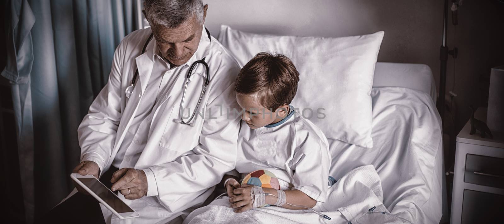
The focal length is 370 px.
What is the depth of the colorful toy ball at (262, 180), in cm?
139.6
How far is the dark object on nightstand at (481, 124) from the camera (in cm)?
158.8
